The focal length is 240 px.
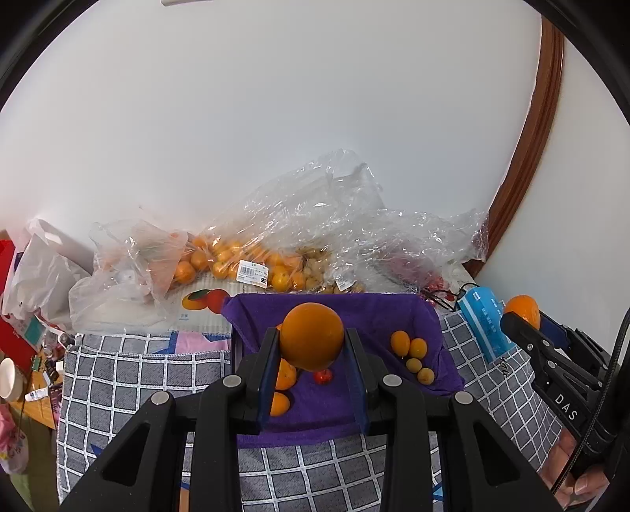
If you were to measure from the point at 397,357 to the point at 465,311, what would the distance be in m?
0.209

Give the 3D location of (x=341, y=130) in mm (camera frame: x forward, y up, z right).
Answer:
(355, 240, 50)

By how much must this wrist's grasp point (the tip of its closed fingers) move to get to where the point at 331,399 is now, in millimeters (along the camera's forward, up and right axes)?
(157, -131, 27)

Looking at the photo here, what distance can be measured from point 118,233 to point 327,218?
1.046 ft

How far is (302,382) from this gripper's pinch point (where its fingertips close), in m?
0.200

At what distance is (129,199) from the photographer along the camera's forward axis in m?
0.342

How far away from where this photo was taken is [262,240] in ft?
1.273

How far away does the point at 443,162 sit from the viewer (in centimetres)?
42.5

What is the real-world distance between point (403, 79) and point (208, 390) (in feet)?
1.559

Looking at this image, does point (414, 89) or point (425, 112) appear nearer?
point (414, 89)

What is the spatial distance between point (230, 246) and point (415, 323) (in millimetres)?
347

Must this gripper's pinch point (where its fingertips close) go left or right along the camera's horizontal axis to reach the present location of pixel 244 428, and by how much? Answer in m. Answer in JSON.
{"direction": "left", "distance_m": 0.022}

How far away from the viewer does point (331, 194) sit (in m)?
0.394

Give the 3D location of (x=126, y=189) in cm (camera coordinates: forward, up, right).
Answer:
(32.6, 15.3, -33.7)

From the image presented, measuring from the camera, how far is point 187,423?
62 millimetres

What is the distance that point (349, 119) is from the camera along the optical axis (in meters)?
0.342

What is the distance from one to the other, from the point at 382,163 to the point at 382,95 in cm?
13.3

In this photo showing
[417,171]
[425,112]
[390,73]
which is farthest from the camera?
[417,171]

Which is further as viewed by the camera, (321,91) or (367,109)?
(367,109)

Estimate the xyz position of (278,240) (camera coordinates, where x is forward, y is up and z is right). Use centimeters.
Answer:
(39.9, 5.4, -5.4)

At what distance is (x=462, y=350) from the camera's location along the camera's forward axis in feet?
1.238

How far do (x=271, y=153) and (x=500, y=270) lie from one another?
26.82 inches

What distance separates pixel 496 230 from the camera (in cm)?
54.7

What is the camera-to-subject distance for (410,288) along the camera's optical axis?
439mm

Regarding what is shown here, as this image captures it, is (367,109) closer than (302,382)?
No

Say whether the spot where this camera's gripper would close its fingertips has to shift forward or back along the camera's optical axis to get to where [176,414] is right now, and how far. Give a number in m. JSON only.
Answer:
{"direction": "back", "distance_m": 0.069}

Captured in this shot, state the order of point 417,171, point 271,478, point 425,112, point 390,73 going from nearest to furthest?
point 271,478, point 390,73, point 425,112, point 417,171
